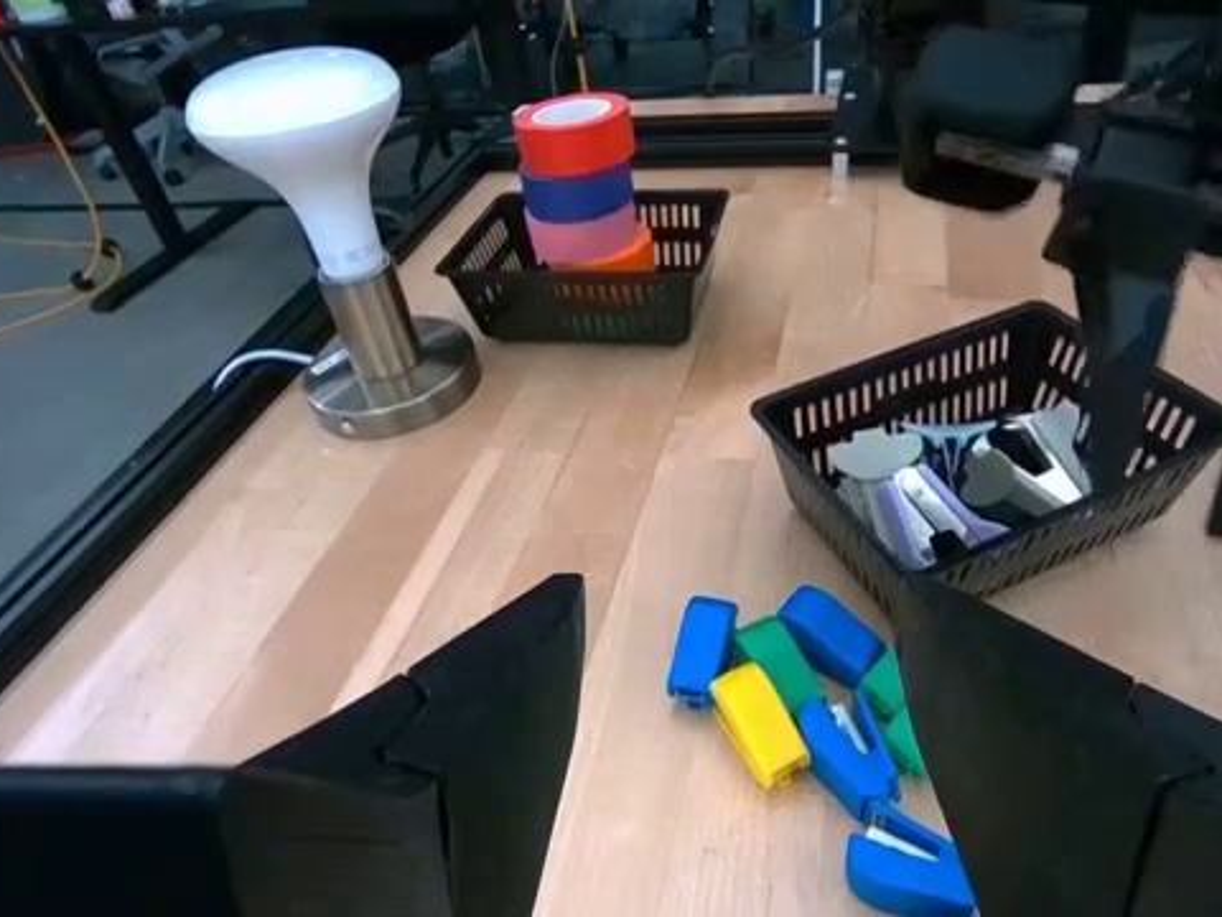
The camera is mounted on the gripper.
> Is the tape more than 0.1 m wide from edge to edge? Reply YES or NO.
NO
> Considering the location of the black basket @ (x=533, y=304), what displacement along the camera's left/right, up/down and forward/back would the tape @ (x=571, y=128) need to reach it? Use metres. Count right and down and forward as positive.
(-0.028, +0.081, +0.056)
